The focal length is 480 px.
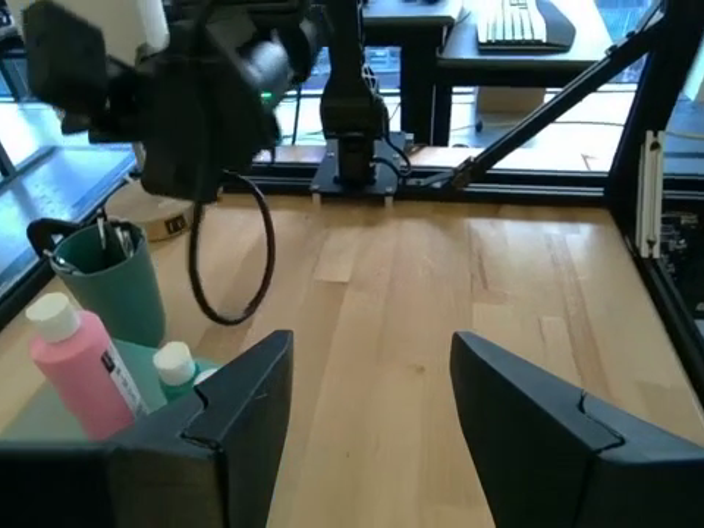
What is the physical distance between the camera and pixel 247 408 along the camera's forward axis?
0.068 metres

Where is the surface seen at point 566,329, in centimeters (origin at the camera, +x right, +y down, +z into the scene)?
(21.9, 6.7, 49.5)

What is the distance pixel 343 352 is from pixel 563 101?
0.405 metres

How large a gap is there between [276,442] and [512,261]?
0.539m

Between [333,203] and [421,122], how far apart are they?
1.685ft

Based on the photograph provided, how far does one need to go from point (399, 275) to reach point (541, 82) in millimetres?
653

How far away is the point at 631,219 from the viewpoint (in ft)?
2.032

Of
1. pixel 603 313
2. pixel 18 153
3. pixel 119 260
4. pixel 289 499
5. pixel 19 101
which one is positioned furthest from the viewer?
pixel 19 101

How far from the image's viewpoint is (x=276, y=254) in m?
0.613

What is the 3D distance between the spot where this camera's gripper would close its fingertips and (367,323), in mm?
404

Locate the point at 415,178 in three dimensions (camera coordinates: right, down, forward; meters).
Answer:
(0.095, -0.129, 0.726)

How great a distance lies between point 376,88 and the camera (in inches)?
24.24

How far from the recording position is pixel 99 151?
2.963 m

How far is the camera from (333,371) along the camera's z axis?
18.13 inches

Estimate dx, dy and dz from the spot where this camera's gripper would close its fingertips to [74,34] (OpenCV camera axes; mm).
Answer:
(-174, -160, 170)

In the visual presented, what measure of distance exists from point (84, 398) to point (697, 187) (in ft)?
2.510

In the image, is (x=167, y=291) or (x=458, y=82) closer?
(x=167, y=291)

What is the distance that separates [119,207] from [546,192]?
60.1cm

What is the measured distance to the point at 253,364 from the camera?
0.275ft

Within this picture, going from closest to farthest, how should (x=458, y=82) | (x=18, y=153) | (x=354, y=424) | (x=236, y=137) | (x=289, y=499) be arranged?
(x=236, y=137) → (x=289, y=499) → (x=354, y=424) → (x=458, y=82) → (x=18, y=153)

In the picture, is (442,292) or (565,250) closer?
(442,292)

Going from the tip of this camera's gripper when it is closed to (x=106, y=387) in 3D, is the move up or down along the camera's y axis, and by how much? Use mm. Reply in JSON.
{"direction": "down", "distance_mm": 71}

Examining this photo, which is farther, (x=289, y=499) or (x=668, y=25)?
(x=668, y=25)

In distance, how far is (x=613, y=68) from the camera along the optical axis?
55.6 centimetres

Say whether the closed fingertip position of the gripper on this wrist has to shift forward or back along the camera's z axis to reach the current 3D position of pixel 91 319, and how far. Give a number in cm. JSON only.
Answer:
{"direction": "forward", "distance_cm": 22.0}

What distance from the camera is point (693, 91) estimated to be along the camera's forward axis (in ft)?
10.089

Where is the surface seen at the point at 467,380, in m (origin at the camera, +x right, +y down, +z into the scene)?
(0.023, 0.023, 0.096)
